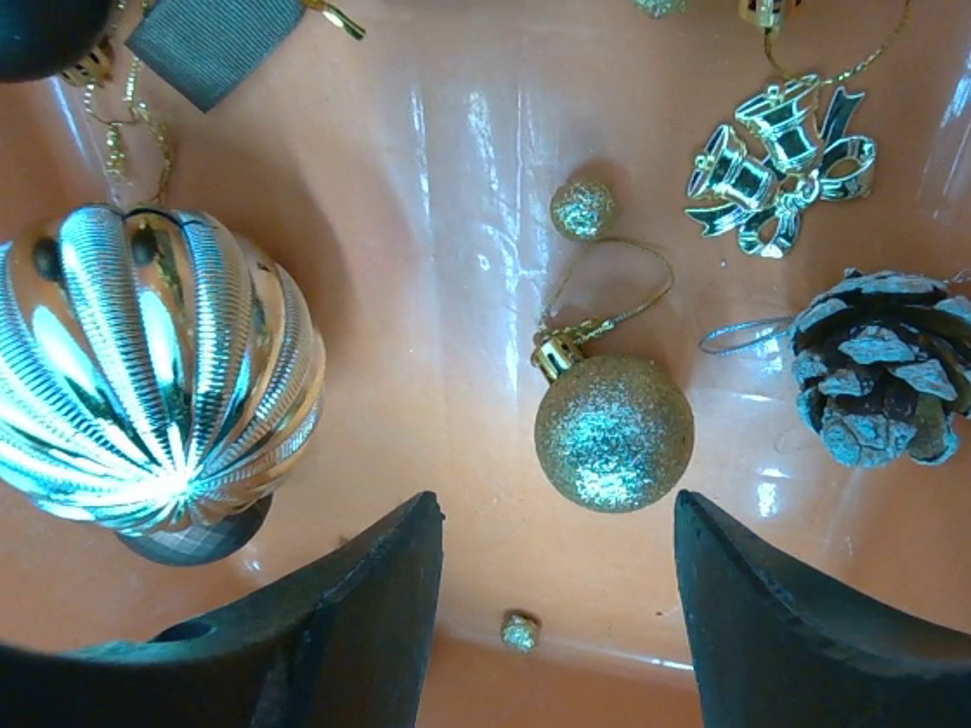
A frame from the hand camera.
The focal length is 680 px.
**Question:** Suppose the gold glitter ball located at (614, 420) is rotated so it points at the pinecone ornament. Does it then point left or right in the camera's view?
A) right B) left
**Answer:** A

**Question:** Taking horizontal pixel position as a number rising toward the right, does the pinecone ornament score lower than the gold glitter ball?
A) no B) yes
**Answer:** A

